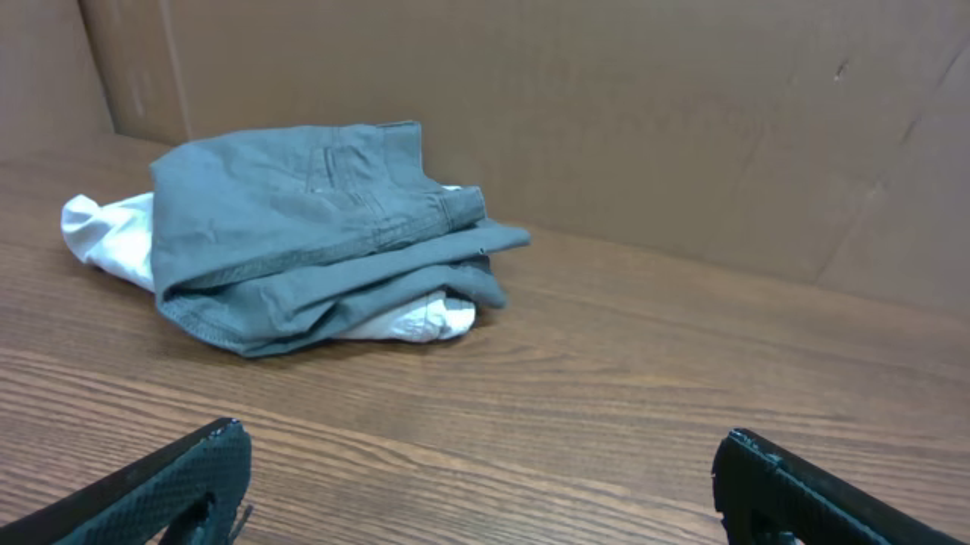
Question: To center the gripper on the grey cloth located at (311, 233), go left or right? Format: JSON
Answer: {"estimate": "left"}

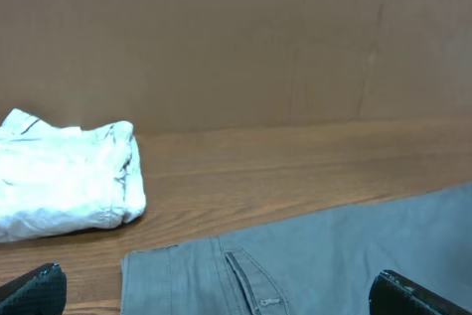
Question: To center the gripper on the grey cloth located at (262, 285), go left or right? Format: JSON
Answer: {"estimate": "right"}

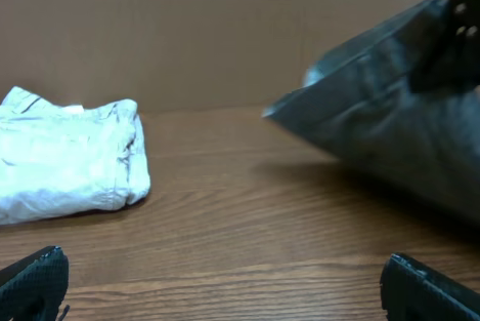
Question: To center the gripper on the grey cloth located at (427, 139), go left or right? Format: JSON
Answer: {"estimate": "right"}

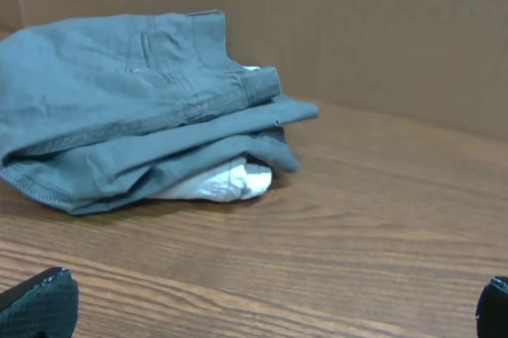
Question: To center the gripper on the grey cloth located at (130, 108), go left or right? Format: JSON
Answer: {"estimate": "left"}

